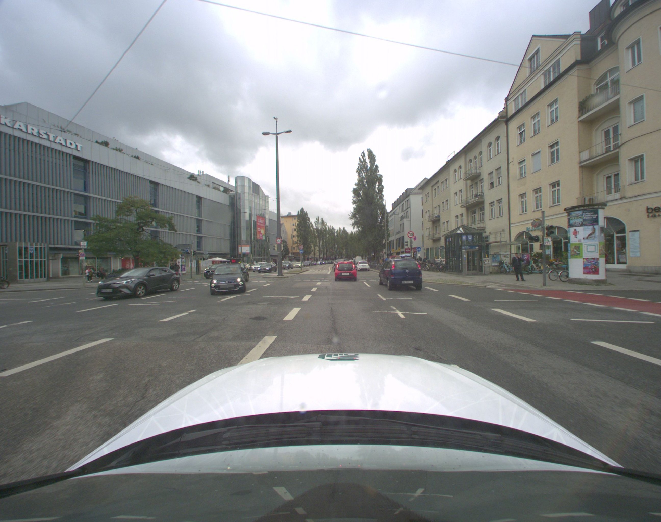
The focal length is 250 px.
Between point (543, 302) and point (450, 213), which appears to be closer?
point (543, 302)

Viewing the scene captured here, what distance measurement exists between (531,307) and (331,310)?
6.14 m

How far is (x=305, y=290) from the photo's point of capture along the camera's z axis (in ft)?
41.3

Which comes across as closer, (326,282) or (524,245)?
(326,282)

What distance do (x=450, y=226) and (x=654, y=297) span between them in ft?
124

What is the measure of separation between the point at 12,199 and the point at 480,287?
50.8m

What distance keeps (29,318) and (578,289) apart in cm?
2110

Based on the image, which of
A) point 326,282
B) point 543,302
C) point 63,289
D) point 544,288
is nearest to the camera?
point 543,302

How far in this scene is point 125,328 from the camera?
597 centimetres

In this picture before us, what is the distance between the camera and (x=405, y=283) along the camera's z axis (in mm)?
11665

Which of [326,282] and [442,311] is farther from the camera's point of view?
[326,282]

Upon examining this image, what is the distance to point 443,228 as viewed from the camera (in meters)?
48.0

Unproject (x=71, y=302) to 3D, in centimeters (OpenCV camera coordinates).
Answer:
(-1253, 200, 1177)

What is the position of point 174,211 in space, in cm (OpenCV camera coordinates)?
(-3386, -1005, 5204)

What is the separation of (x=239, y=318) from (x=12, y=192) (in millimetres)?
44881

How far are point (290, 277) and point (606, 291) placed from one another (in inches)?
760

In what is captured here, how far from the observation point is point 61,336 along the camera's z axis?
18.0ft

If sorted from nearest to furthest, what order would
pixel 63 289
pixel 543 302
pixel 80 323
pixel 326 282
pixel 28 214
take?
pixel 80 323 < pixel 543 302 < pixel 326 282 < pixel 63 289 < pixel 28 214

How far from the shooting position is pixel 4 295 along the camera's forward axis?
16.4 metres

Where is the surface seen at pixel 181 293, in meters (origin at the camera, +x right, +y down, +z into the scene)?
(-8.27, 1.81, 13.35)

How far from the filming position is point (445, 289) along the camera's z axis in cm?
1236

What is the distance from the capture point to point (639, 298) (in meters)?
8.77

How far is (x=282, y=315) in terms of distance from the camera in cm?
695
